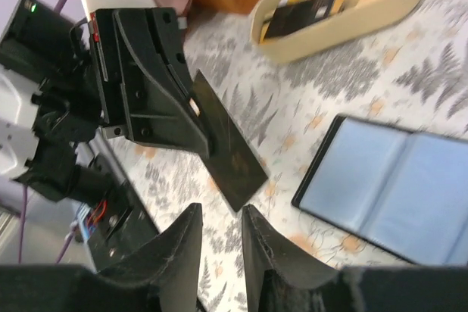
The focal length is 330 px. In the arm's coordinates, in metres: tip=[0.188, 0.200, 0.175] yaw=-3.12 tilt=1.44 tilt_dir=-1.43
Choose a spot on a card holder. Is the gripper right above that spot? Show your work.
Card holder: at (440, 214)
Spot straight below the gripper: (360, 273)
Error right in the image: about 0.068 m
Error up in the image: about 0.031 m
Image right, in the arm's axes = (cos(yaw), sin(yaw)) = (cos(-3.12), sin(-3.12)) = (-1.000, -0.022)
Image up, in the arm's axes = (-sin(yaw), cos(yaw)) = (0.022, -1.000)
Move = error right * image right + error up * image up = 0.068 * (-1.000, -0.022) + 0.031 * (0.022, -1.000) = (-0.067, -0.032) m
Goal = tip + move = (0.188, 0.200) + (-0.067, -0.032) = (0.121, 0.168) m
Distance to move = sqrt((-0.067)^2 + (-0.032)^2) = 0.074 m
Lined up (within 0.02 m)? 0.074 >= 0.02, so no
